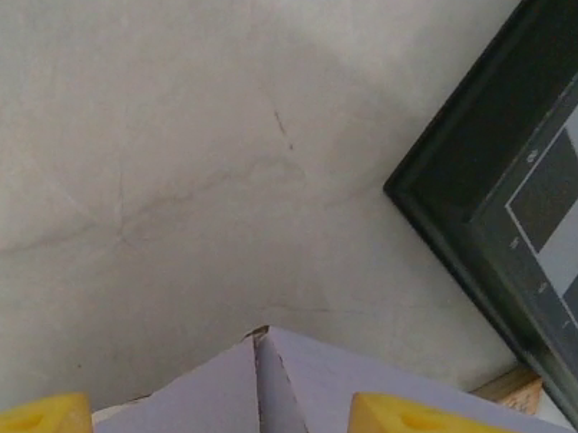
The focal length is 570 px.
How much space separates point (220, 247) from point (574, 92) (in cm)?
15.0

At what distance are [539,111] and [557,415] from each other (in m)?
0.288

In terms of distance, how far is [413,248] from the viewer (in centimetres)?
27.1

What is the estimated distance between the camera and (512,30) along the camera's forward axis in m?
0.257

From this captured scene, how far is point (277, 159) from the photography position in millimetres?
207

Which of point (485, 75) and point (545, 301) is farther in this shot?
point (545, 301)

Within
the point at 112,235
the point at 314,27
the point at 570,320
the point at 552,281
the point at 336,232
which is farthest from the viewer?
the point at 570,320

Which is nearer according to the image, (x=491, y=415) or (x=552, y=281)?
(x=491, y=415)

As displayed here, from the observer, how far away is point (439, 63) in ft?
0.794

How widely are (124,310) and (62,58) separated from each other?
3.36 inches

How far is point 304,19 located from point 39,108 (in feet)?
0.312

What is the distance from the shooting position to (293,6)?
19.1 centimetres

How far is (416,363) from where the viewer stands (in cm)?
30.3

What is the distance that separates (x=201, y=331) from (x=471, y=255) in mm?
121

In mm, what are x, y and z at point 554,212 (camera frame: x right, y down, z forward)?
(110, -2, 251)

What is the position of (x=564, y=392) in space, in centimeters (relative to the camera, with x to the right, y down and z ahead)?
(16.8, 10.8, 37.1)

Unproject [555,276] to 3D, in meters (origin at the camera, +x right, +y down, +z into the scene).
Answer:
(0.119, 0.027, 0.270)

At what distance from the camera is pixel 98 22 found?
0.502 feet

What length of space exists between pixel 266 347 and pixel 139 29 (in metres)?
0.101

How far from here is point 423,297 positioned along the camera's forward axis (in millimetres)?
288

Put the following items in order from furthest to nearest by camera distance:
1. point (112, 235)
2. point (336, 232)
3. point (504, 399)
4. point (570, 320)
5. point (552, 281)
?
point (504, 399)
point (570, 320)
point (552, 281)
point (336, 232)
point (112, 235)

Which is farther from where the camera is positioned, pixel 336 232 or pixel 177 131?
pixel 336 232

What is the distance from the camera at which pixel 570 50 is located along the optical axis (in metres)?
0.234
